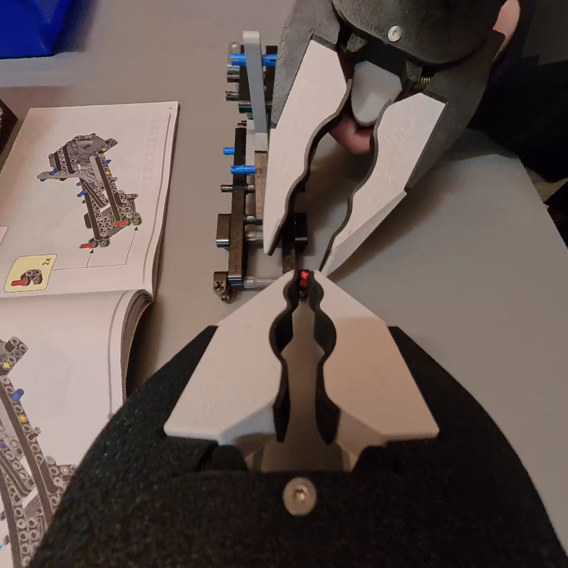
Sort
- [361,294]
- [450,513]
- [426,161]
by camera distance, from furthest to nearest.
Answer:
[361,294]
[426,161]
[450,513]

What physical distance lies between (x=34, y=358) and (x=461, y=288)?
0.25 meters

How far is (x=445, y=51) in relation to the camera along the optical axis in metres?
0.13

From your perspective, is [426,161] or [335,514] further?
[426,161]

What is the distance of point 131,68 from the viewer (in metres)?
0.30

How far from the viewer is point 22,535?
0.418ft

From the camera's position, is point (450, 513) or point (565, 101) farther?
point (565, 101)

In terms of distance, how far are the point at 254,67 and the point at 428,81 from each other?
87 mm

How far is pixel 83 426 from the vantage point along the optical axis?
0.14 metres

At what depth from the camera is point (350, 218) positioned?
0.488 feet

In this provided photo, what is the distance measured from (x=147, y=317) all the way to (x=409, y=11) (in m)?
0.20

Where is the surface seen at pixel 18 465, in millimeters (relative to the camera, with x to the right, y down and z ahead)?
(-126, 87, 136)

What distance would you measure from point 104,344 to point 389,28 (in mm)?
196

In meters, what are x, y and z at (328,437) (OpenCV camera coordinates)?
(0.012, 0.042, 0.073)

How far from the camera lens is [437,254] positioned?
192mm

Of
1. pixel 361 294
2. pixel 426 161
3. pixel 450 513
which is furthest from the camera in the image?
pixel 361 294

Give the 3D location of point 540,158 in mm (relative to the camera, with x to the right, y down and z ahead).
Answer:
(215, -104, 229)

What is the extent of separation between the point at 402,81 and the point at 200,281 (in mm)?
157

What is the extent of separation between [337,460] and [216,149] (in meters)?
0.24

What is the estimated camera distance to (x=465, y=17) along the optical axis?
0.402 feet

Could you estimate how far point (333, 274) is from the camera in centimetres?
18.8

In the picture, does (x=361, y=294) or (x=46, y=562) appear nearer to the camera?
(x=46, y=562)

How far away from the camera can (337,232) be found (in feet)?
0.51
